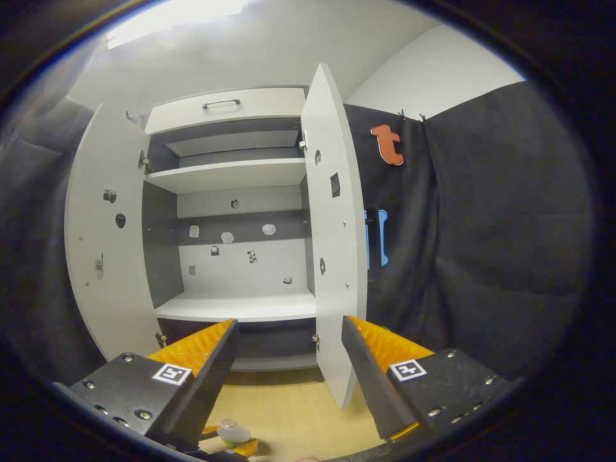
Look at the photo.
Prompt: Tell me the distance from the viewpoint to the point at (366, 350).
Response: ~9.5 cm

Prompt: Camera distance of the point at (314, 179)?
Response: ~42.9 cm

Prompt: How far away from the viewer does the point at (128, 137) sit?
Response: ~30.0 cm

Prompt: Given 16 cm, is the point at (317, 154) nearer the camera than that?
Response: no

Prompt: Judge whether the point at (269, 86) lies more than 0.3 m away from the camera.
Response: yes

